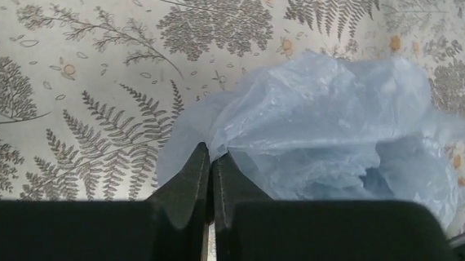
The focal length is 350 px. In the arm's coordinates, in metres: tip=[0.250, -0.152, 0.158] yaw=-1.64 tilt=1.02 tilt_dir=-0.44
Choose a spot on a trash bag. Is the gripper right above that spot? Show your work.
Trash bag: pixel (333, 130)
Spot straight below the gripper: (122, 132)
Error right in the image: about 0.053 m
Error up in the image: about 0.006 m
Image right, in the arm's axes = (cos(yaw), sin(yaw)) = (cos(-1.64), sin(-1.64)) = (-0.069, -0.998)
Image up, in the arm's axes = (-sin(yaw), cos(yaw)) = (0.998, -0.069)
Move = error right * image right + error up * image up = 0.053 * (-0.069, -0.998) + 0.006 * (0.998, -0.069) = (0.002, -0.053) m
New position = tip + move = (0.250, -0.152) + (0.002, -0.053) = (0.252, -0.205) m
Distance to move = sqrt(0.002^2 + (-0.053)^2) = 0.053 m
Lined up (within 0.02 m)? 0.053 >= 0.02, so no
